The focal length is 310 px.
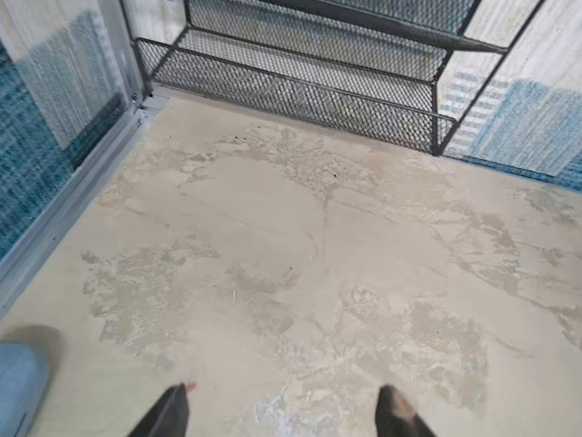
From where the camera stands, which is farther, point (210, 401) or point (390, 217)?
point (390, 217)

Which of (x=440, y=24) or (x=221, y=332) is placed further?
(x=440, y=24)

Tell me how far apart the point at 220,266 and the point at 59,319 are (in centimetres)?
14.5

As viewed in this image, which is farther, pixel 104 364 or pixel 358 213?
pixel 358 213

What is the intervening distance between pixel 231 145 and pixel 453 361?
1.103 ft

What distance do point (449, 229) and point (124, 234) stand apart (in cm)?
36.7

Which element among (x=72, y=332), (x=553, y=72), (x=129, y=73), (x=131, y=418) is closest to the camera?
(x=131, y=418)

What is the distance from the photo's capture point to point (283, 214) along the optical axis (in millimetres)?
362

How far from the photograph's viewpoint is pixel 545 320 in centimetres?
32.6

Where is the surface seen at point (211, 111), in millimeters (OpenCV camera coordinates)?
(-116, -143, 451)

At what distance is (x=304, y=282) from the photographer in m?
0.317

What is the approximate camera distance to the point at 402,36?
0.337m

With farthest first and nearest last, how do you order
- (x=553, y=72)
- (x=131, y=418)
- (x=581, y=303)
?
(x=553, y=72)
(x=581, y=303)
(x=131, y=418)

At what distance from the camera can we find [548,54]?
368 millimetres

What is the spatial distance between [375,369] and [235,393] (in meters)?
0.122

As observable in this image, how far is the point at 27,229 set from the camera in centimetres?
36.6

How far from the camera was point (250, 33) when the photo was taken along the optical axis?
0.398 meters

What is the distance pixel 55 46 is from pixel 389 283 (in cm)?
44.4

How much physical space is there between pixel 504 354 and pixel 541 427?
5.5 centimetres

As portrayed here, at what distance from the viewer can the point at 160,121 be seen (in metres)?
0.426

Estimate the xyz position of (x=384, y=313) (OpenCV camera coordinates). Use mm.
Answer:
(90, 88, 309)

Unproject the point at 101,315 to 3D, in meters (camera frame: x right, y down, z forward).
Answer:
(-0.171, 0.082, 0.275)

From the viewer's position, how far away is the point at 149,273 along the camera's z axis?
0.303 m
